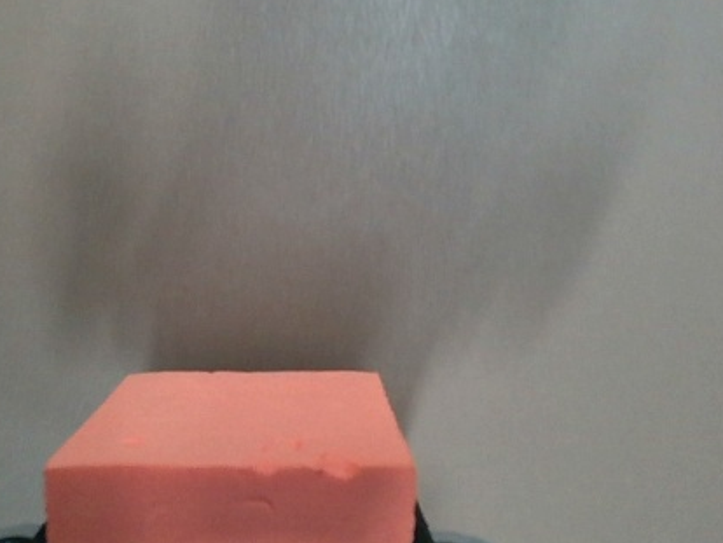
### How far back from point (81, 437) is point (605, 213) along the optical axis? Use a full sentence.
Along the viewing axis, point (605, 213) lies beyond point (81, 437) by 64 mm.

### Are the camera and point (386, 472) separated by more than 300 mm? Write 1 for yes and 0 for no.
0

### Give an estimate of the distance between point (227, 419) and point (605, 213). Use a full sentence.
A string stretched from point (227, 419) to point (605, 213) would measure 112 mm.

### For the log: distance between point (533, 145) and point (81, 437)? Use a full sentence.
A straight line from point (533, 145) to point (81, 437) would be 128 mm long.

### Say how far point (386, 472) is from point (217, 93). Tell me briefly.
The 3D distance between point (386, 472) and point (217, 93) comes to 105 mm.

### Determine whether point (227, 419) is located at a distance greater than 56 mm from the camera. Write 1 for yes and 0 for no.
1

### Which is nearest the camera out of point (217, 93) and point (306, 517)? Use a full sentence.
Looking at point (217, 93) and point (306, 517), the camera sits closer to point (306, 517).

